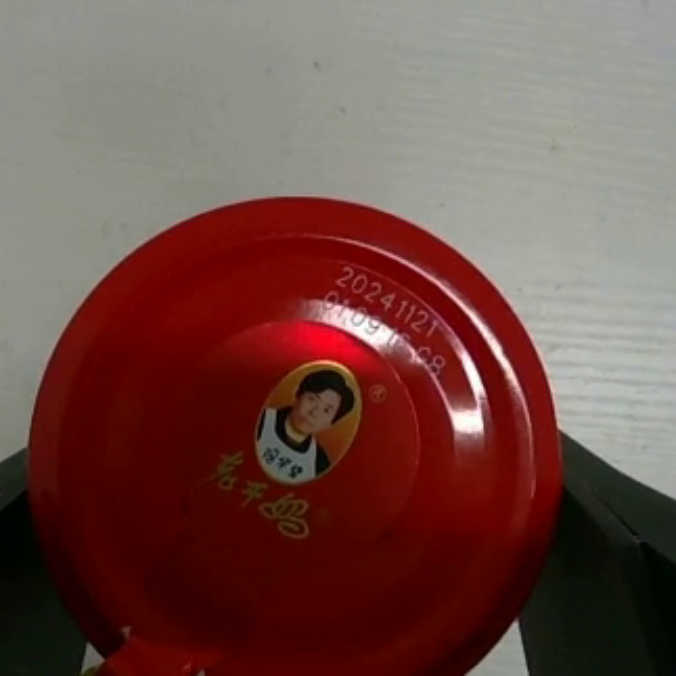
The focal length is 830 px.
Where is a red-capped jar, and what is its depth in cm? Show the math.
Pixel: (298, 451)
Edge pixels: (30, 467), (559, 467)
Span in pixels = 559 - 30 = 529 px
Real span ≈ 6.5 cm
Distance from the camera = focal length * real span / span in pixels = 830 * 6.5 / 529 = 10.2 cm
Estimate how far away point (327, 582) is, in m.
0.096
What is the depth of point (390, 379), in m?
0.100
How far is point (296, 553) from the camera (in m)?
0.096
